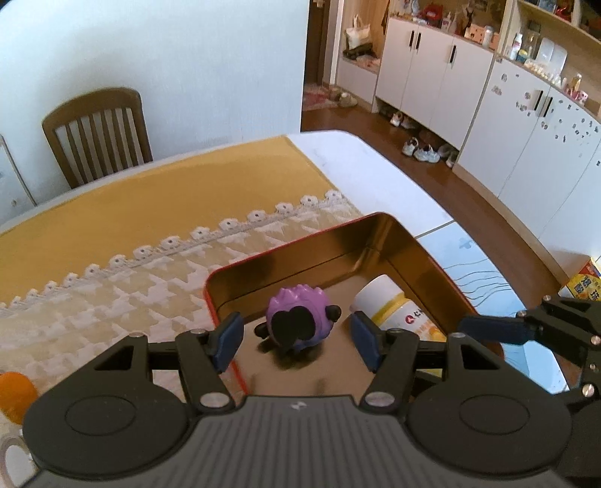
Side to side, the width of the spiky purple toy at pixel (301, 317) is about 5 cm.
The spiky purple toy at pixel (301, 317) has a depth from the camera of 19 cm.
